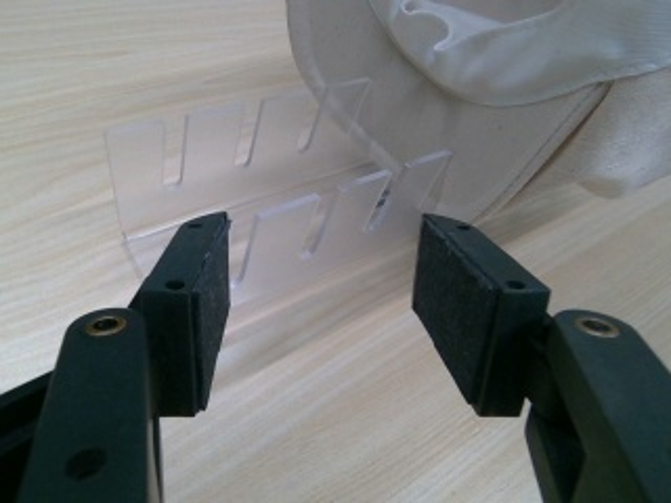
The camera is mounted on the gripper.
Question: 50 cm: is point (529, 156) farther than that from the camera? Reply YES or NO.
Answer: NO

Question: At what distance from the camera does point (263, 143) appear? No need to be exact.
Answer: About 23 cm

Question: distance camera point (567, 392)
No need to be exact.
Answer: About 7 cm

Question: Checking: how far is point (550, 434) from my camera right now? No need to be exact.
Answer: About 8 cm

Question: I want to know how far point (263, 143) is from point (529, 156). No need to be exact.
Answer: About 12 cm

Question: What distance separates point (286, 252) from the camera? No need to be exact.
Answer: About 20 cm

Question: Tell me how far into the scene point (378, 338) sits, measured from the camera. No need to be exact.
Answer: About 23 cm

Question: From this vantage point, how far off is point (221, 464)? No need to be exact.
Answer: About 17 cm

